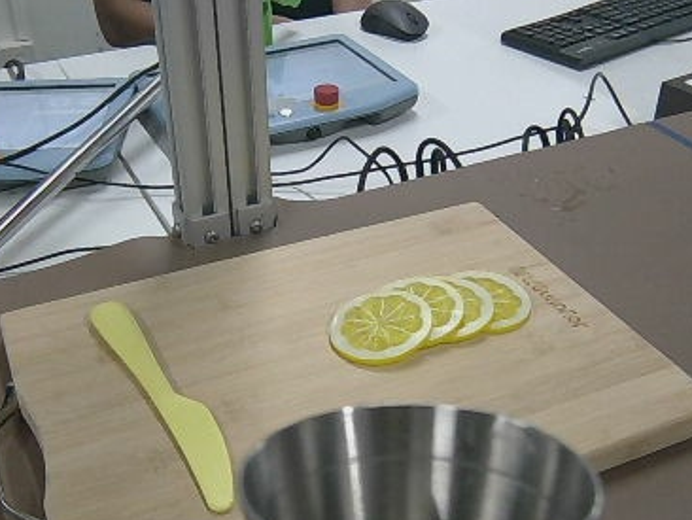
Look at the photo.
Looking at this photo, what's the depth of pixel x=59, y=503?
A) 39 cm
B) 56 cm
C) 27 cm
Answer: A
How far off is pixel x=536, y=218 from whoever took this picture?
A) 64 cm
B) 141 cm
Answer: A
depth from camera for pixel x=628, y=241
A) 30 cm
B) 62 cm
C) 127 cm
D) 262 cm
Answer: B
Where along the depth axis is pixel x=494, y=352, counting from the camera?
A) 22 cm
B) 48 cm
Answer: B
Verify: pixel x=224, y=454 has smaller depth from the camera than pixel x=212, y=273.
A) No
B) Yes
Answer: B
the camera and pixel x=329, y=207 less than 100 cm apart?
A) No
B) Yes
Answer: B
